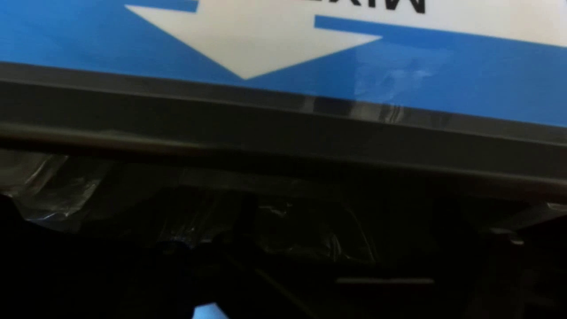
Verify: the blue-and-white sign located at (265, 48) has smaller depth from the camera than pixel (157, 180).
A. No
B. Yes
B. Yes
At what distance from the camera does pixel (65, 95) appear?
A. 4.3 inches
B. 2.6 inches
A. 4.3 inches
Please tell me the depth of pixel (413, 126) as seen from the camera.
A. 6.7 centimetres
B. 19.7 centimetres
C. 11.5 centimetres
C. 11.5 centimetres
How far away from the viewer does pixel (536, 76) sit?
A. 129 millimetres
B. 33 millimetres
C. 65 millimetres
A. 129 millimetres
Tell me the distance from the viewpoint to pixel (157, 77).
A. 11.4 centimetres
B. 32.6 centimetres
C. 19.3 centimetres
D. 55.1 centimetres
A. 11.4 centimetres
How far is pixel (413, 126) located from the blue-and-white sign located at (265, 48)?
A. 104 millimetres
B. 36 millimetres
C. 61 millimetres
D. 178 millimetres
C. 61 millimetres
